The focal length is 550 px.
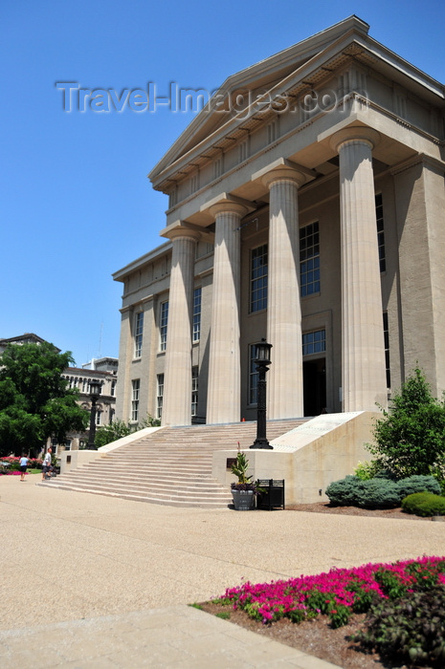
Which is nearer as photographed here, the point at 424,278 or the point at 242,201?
the point at 424,278

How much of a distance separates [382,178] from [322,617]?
78.6ft

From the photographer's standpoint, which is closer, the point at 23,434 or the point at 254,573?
the point at 254,573

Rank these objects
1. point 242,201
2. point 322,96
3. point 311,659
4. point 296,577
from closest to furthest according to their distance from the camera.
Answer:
point 311,659
point 296,577
point 322,96
point 242,201

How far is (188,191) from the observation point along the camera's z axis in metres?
33.6

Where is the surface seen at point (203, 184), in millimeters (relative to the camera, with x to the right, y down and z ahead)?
(-1113, -8709, 32219)

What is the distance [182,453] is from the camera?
2277 centimetres

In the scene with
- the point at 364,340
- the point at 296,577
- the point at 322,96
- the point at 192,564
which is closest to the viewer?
the point at 296,577

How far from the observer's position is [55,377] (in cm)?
4897

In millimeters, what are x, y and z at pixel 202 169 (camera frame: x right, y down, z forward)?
(-1186, -9739, 32688)

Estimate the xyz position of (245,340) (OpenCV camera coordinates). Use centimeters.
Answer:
(139, 38, 3344)

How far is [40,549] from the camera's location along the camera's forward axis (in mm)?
8914

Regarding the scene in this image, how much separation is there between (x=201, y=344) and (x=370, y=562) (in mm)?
31584

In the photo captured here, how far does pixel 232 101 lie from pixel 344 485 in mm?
21846

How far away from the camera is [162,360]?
43375 mm

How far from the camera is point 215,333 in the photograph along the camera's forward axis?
28484mm

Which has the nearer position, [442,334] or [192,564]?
[192,564]

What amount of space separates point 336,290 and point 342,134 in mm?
7690

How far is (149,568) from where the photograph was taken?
24.5 ft

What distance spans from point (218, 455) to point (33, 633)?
43.9 ft

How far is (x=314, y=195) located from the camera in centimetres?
3016

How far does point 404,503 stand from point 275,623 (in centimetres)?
1020

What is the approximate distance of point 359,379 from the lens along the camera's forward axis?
20531mm
